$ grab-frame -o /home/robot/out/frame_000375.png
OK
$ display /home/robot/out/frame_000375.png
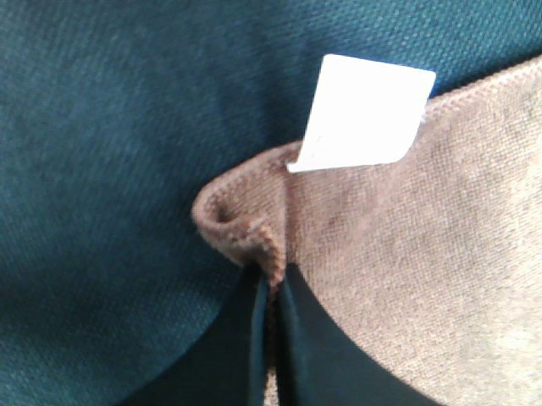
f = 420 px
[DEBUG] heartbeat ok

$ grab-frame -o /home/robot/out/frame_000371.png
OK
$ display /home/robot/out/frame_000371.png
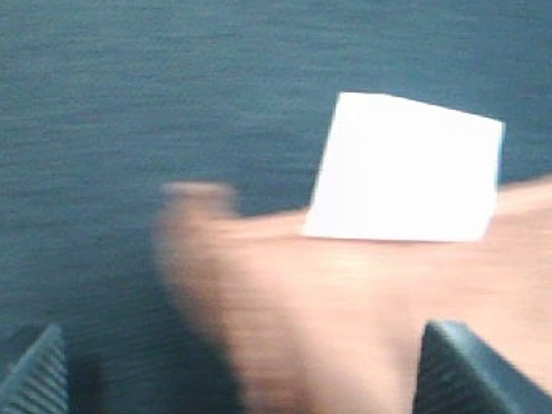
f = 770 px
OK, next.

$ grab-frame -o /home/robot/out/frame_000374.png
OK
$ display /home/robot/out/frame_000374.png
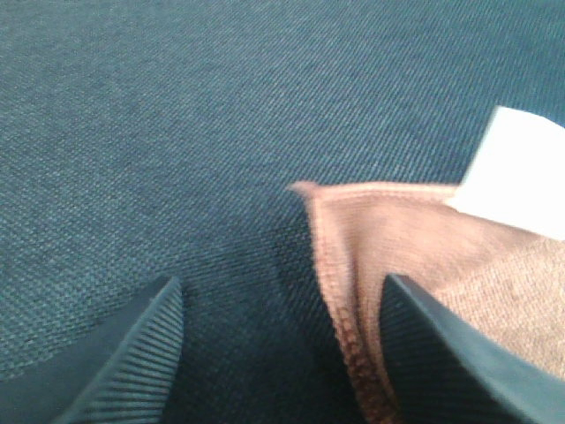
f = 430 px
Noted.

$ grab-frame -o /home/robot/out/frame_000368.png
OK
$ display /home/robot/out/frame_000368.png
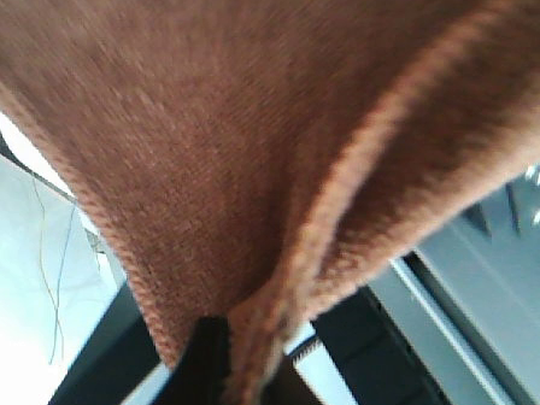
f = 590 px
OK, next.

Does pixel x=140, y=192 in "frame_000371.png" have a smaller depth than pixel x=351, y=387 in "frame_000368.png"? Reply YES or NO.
YES
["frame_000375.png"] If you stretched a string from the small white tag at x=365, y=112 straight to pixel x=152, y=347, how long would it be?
3.6 inches
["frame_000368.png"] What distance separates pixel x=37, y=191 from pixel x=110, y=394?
33.1 inches
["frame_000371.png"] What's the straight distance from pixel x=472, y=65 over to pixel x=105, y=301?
4.4 inches
